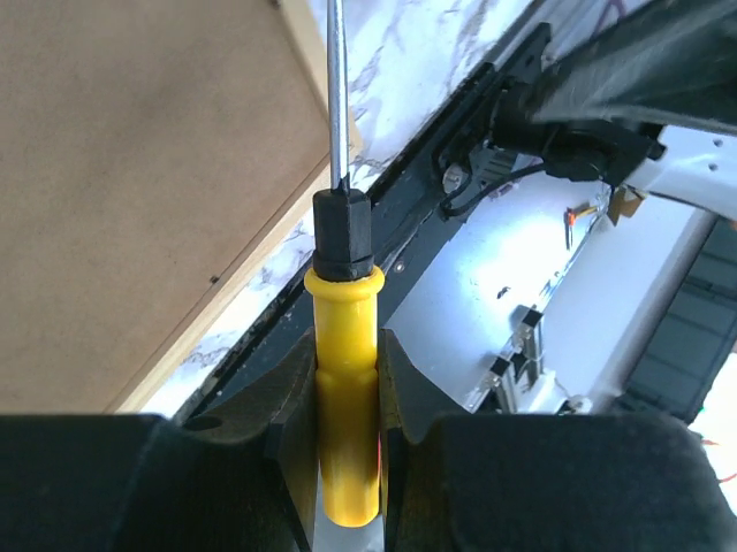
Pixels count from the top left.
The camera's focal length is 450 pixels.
Q1. Find which of point (538, 337) and point (161, 86) lies farther from the camera.
[A] point (538, 337) [B] point (161, 86)
A1. A

Q2. Measured from the camera, is point (191, 461) farther than point (17, 84)?
[A] Yes [B] No
A2. B

Q3. How far back from the lens is point (578, 30)?
[A] 109.5cm [B] 51.2cm
A3. B

